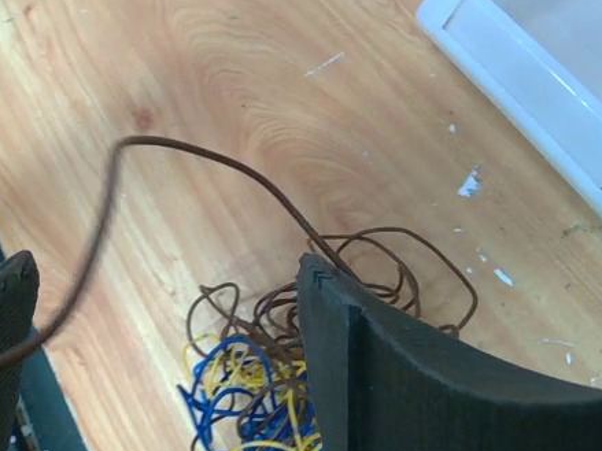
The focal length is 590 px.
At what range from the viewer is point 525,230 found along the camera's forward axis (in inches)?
10.67

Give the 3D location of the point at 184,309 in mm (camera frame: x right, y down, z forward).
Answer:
(-60, 42, 296)

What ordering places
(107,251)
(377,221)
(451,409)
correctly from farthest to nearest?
(107,251), (377,221), (451,409)

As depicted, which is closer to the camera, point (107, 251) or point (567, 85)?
point (567, 85)

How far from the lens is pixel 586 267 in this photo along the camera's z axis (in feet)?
0.864

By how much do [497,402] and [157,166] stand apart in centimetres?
28.0

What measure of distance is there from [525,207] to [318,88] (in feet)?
0.363

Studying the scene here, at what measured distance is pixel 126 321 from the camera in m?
0.301

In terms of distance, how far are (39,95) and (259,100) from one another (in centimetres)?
14.7

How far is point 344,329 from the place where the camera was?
0.341 ft

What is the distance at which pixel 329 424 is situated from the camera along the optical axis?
11.6 cm

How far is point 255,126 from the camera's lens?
1.011 ft

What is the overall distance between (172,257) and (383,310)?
210 millimetres

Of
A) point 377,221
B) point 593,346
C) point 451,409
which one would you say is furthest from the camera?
point 377,221

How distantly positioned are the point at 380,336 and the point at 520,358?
0.612 ft

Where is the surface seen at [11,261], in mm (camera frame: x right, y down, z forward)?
(-65, 8, 124)

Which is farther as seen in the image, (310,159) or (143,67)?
(143,67)

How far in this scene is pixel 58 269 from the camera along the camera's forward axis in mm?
317

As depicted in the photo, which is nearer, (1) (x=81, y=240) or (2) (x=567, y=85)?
(2) (x=567, y=85)

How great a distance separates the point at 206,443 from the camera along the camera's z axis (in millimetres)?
268

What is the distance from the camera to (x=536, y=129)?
0.245 metres

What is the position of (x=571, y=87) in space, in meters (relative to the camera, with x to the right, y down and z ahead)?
(0.097, -0.051, 0.234)

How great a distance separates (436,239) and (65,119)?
0.221 meters
